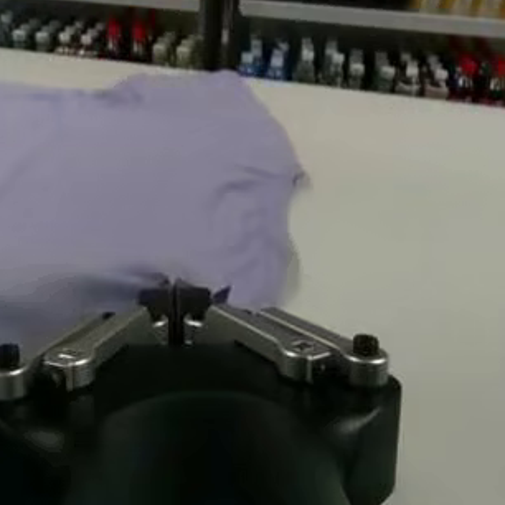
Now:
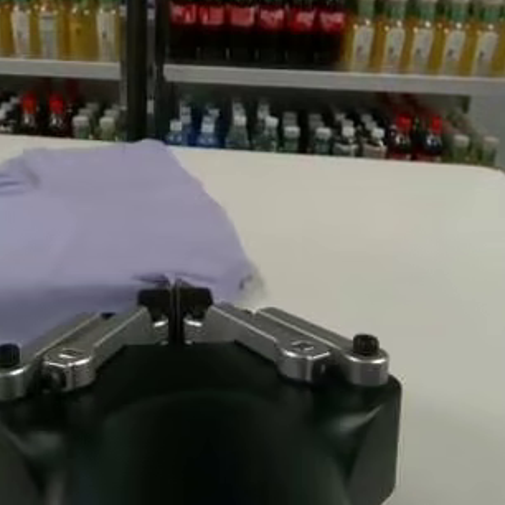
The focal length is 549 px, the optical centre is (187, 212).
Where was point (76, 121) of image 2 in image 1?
[155, 48]
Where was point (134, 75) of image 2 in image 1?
[212, 7]
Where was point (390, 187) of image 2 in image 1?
[423, 122]
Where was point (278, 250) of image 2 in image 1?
[322, 163]
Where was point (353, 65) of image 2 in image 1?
[424, 6]
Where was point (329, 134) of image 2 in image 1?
[393, 73]
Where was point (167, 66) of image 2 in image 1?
[243, 0]
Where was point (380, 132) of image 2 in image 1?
[444, 74]
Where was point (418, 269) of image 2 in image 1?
[428, 185]
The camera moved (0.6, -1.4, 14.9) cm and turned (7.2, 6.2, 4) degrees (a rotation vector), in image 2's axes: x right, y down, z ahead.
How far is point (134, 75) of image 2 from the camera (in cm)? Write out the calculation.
Same point in image 1: (212, 7)
Lens distortion: small
With the camera's turn undone = (212, 7) rotated by (-7.2, -6.2, -4) degrees = (141, 83)
Parallax in y = 83 − 75 = 8 px, too small to triangulate
Depth ≈ 125.7 cm
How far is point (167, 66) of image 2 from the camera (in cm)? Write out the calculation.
Same point in image 1: (243, 0)
Lens distortion: small
With the camera's turn undone = (243, 0) rotated by (-7.2, -6.2, -4) degrees = (170, 75)
Parallax in y = 75 − 66 = 9 px, too small to triangulate
Depth ≈ 131.7 cm
